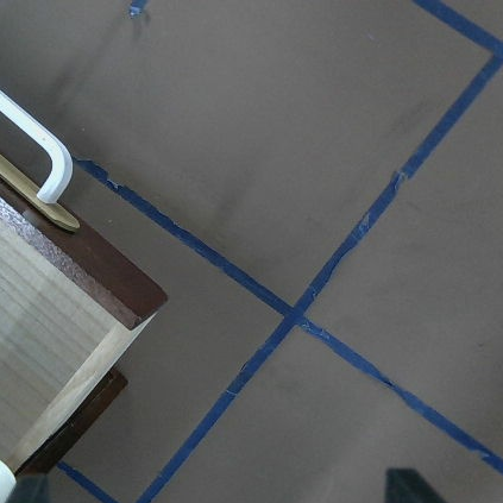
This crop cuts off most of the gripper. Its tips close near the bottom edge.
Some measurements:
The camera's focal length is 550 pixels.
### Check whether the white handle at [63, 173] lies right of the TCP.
No

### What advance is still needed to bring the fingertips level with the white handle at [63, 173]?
0.150 metres

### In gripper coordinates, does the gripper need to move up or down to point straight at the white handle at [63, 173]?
Up

